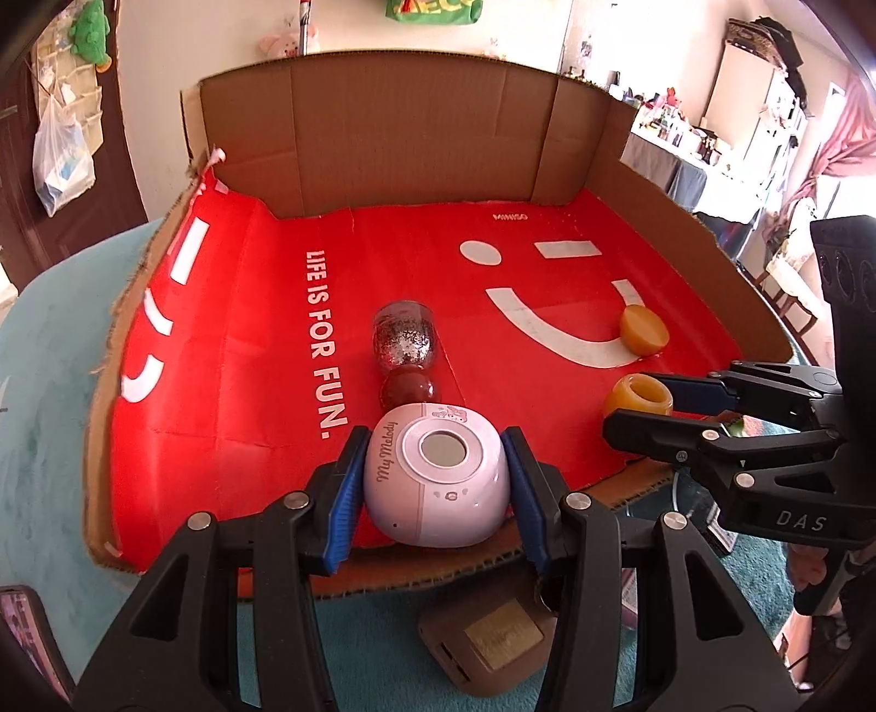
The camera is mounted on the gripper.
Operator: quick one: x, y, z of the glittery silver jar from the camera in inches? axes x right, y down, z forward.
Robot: [-0.6, -0.4, 5.9]
